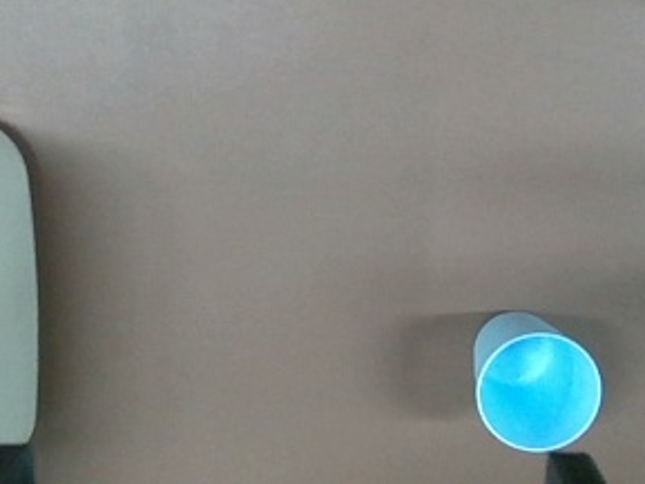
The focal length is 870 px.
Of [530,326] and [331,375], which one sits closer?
[530,326]

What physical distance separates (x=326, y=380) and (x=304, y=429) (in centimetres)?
4.1

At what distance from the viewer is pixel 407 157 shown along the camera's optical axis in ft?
1.95

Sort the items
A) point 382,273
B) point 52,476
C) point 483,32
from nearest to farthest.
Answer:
point 483,32, point 382,273, point 52,476

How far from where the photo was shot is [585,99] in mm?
581

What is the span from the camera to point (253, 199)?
0.60 metres

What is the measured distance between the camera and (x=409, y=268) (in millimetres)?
611

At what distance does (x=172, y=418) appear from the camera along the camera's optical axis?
0.64 metres

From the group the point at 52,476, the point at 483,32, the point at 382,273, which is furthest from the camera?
the point at 52,476

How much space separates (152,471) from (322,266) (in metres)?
0.20

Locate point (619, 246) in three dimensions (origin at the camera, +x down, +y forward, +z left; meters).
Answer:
(0.002, 0.601, -0.208)

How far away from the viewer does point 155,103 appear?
593 millimetres

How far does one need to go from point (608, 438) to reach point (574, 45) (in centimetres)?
28.3

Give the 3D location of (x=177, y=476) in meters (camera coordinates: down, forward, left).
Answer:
(0.170, 0.649, 0.105)

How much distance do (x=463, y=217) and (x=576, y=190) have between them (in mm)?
81

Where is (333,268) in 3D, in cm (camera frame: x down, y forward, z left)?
(1.8, 61.3, -0.8)

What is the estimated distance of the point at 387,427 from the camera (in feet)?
2.08

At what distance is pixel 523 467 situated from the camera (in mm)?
638

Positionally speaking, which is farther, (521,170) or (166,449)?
(166,449)

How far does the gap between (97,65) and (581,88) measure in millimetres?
332

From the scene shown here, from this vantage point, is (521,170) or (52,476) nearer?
(521,170)

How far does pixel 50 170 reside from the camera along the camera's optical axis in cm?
60.5

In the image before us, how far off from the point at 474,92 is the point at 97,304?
304mm
